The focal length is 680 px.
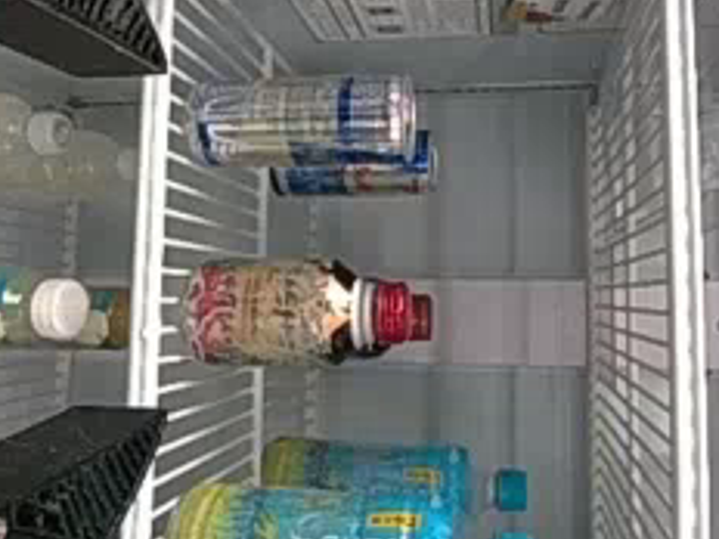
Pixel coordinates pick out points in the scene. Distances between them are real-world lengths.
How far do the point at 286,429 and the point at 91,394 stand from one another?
0.808 ft

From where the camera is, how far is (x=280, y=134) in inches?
15.46

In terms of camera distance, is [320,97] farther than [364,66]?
No

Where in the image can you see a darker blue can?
(354, 178)

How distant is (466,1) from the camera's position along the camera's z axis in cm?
46.6

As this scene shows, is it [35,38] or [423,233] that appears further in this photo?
[423,233]

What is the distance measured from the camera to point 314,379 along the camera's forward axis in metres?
0.69

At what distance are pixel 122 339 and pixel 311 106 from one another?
0.30 metres

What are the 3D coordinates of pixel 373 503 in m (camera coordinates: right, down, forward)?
(0.009, 0.132, 0.387)

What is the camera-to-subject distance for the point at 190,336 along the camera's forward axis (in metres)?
0.40

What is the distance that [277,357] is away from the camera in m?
0.40

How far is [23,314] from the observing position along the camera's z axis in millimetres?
461

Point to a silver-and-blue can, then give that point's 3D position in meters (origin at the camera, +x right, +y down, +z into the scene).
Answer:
[299,119], at (-0.034, -0.087, 0.388)

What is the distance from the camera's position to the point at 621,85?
1.587 feet

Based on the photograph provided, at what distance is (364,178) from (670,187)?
0.26 metres

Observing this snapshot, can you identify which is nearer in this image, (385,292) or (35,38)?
(35,38)

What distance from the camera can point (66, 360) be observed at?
2.487ft

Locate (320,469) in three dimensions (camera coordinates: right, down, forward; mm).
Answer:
(-28, 151, 518)

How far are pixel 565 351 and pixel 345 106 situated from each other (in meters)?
0.37
